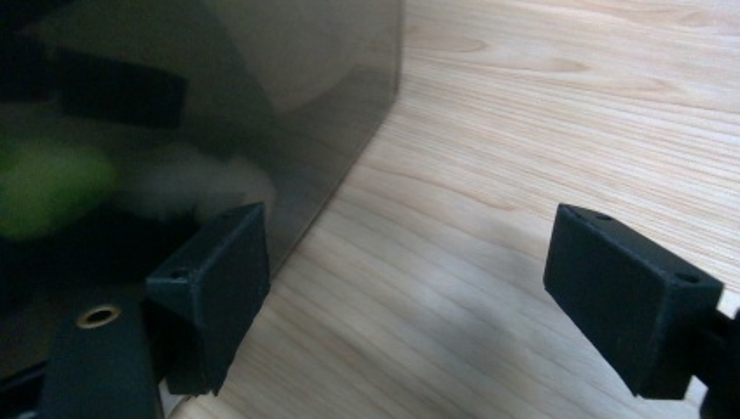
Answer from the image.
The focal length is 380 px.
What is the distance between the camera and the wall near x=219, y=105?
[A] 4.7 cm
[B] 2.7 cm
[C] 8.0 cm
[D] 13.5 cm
C
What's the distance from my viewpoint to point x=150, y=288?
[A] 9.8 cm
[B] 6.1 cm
B
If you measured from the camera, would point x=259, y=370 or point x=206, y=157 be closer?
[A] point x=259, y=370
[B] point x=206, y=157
B
